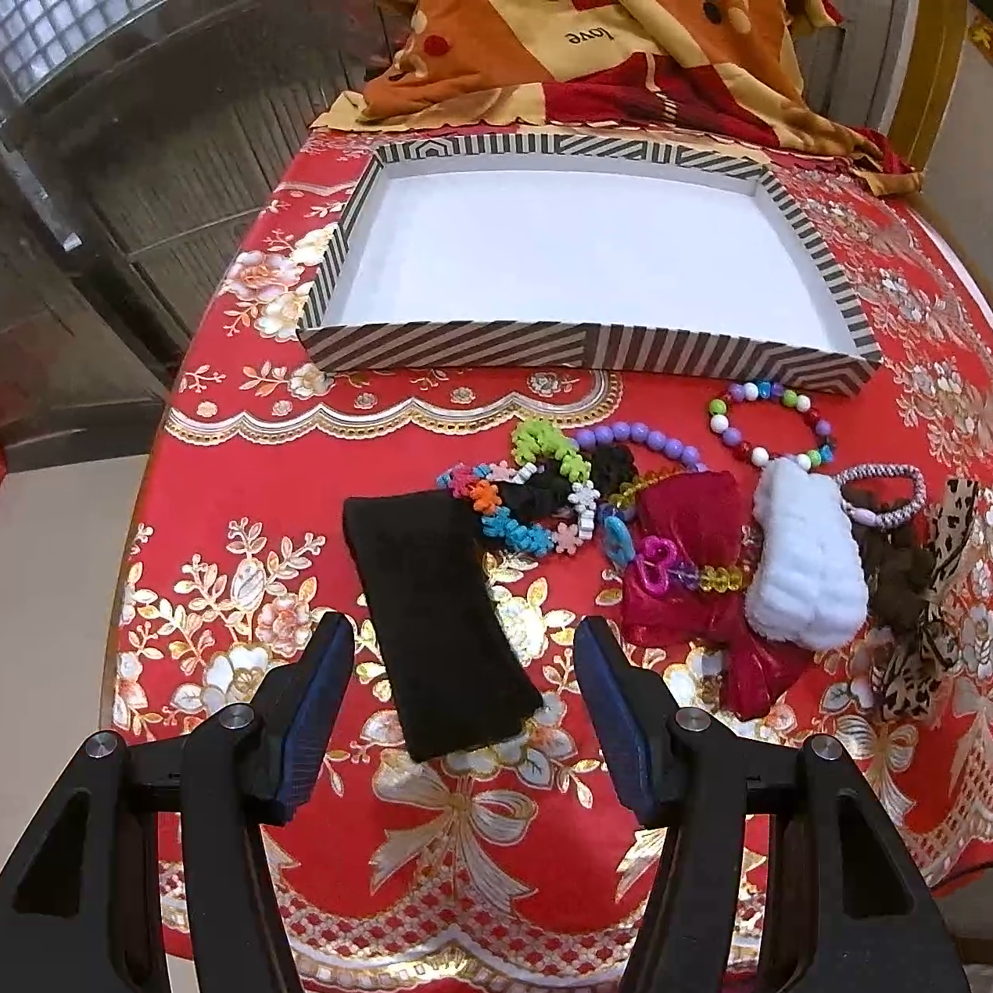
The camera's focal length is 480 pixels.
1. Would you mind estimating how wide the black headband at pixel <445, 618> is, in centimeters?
4.5 centimeters
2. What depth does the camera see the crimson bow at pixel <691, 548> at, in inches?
It's 6.9 inches away.
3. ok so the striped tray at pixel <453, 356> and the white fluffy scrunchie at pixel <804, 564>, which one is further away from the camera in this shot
The striped tray is further.
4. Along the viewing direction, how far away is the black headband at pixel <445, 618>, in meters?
I'd estimate 0.171 meters.
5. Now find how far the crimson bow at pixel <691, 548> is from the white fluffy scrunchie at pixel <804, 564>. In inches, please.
Looks like 1.9 inches.
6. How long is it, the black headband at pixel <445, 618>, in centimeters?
Somewhere around 10.3 centimeters.
